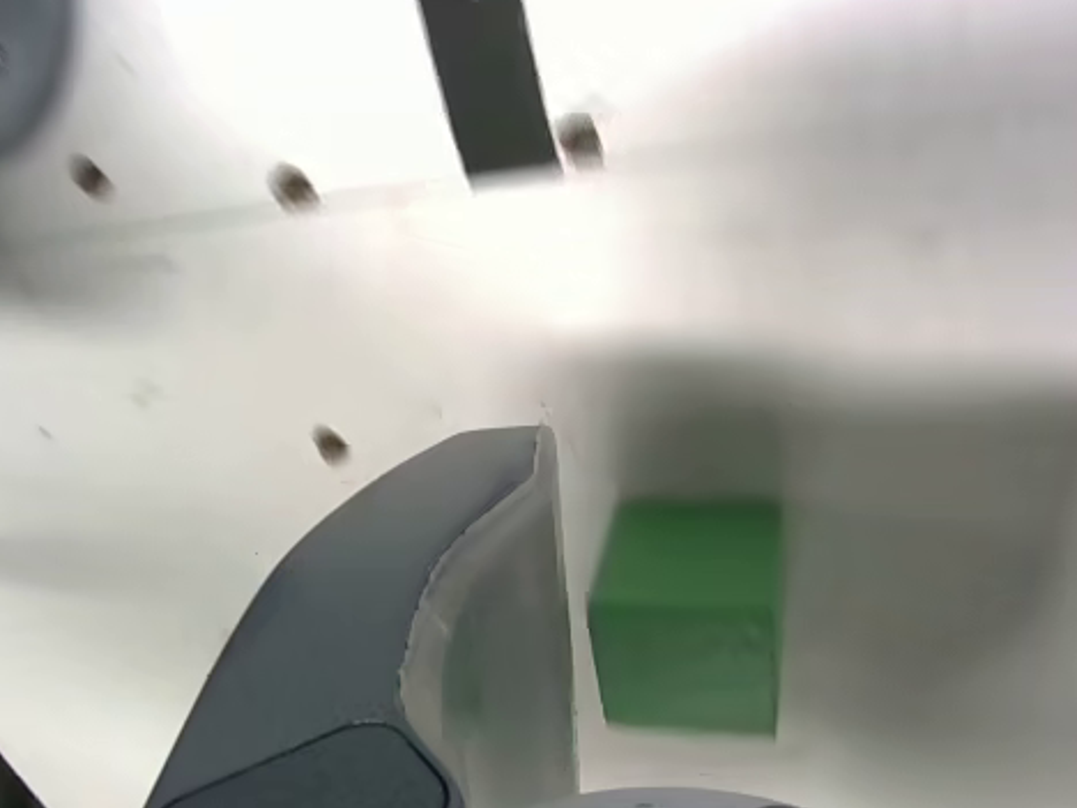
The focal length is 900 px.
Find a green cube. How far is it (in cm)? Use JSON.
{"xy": [686, 592], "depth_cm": 19.0}
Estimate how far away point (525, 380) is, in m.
0.21
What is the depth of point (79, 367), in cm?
23.9
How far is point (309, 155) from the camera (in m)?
0.19
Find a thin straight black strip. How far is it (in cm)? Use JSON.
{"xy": [472, 12], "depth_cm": 16.3}
